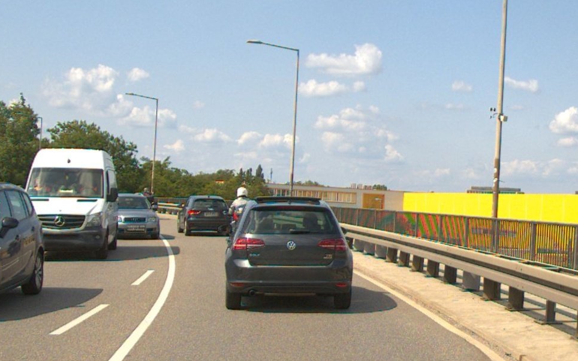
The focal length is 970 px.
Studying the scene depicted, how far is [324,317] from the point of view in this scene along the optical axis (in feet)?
40.2

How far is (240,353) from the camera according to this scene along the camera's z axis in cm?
939

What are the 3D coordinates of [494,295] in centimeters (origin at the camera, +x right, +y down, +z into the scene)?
(291, 156, 1351)

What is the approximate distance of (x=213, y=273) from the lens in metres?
18.8

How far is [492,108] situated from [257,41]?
84.5 feet

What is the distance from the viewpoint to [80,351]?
31.5ft

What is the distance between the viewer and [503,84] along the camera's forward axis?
78.2 feet

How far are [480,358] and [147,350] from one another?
10.6 feet

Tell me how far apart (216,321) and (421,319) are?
8.26ft

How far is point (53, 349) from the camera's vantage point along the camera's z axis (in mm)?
9827

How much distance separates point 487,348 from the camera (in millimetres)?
9557

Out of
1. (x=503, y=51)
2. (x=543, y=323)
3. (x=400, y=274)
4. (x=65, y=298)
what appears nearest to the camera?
(x=543, y=323)

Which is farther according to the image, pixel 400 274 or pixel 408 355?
pixel 400 274

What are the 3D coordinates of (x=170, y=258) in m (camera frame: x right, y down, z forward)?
(-2.76, 1.74, 23.00)

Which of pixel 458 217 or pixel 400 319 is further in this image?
pixel 458 217

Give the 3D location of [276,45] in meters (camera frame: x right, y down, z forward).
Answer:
(-0.61, -6.49, 49.18)

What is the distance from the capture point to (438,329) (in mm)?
10961

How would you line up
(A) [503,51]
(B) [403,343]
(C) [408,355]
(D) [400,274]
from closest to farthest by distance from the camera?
(C) [408,355], (B) [403,343], (D) [400,274], (A) [503,51]

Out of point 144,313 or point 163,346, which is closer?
point 163,346

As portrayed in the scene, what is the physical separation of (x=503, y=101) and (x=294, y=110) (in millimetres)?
26004

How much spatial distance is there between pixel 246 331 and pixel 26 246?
463 cm

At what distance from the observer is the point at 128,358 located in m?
9.11

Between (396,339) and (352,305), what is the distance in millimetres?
2190
